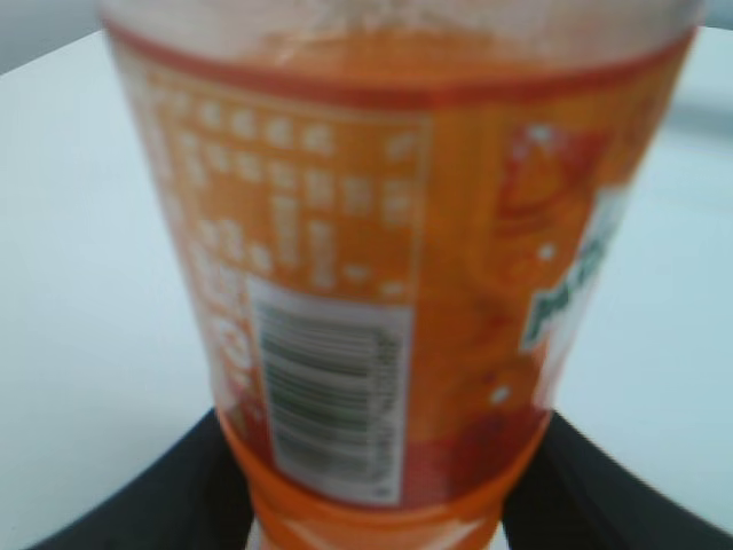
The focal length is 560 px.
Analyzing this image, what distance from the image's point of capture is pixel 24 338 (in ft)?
0.730

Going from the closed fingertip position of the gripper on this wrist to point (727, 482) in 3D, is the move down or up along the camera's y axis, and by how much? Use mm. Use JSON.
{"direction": "down", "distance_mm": 37}

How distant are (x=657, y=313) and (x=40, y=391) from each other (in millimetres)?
243

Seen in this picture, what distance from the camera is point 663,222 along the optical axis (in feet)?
0.944

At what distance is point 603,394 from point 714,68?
0.354 m

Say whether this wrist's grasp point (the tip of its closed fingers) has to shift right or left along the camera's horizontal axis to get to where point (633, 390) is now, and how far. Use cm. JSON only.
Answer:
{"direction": "right", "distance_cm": 9.6}

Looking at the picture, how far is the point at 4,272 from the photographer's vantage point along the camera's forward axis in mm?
252

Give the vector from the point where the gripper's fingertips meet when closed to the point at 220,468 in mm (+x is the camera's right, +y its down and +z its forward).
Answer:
(-25, -3, -32)

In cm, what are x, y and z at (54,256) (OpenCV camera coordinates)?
(-14.4, 0.0, 26.2)

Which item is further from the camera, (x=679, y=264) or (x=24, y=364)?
(x=679, y=264)

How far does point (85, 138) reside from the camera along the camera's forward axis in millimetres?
350

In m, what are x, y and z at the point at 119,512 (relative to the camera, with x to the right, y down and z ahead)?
(-0.032, 0.033, 0.074)

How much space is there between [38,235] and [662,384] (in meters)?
0.281

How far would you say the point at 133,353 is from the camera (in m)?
0.218

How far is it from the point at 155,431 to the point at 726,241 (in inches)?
10.57

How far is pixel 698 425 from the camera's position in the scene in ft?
0.647

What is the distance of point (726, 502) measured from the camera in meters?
0.176

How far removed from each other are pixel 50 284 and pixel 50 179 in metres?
0.093

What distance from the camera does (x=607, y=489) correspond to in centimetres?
7.8

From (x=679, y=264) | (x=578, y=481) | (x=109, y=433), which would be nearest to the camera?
(x=578, y=481)

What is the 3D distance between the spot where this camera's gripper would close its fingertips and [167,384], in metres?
0.116

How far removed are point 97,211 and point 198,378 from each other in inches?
5.12

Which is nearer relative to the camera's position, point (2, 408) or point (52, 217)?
point (2, 408)

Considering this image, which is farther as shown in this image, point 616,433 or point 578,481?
point 616,433

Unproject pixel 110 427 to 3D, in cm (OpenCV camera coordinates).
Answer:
(-8.7, 5.8, 19.2)

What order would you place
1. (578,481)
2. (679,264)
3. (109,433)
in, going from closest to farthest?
1. (578,481)
2. (109,433)
3. (679,264)

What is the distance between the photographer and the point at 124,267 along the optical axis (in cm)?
25.8
